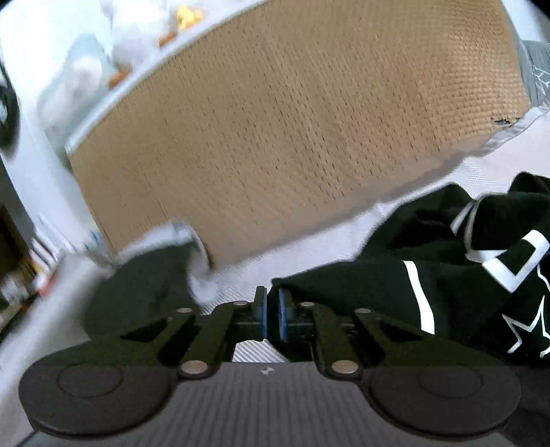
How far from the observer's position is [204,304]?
358mm

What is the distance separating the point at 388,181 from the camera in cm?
37.4

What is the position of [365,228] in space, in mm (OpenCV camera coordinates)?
(109, -11, 322)

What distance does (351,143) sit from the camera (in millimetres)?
383

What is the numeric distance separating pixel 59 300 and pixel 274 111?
504mm

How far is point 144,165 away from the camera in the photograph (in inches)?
15.94

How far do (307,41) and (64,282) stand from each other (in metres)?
0.605

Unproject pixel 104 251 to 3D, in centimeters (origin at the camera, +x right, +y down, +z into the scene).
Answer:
(-35.7, 3.0, 44.9)

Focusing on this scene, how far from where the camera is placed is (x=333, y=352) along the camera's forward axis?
6.8 cm

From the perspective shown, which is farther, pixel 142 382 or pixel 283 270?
pixel 283 270

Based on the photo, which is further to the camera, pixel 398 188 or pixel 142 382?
pixel 398 188

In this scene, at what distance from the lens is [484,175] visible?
0.864ft

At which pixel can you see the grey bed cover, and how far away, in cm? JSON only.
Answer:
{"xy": [481, 172], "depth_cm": 27.1}

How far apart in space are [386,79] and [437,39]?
141 mm

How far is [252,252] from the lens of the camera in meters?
0.420

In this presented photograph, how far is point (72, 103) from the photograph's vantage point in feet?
1.191

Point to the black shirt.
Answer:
(395, 285)

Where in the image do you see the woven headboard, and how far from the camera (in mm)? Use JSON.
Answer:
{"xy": [292, 131], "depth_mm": 394}

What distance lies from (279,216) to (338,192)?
105 millimetres
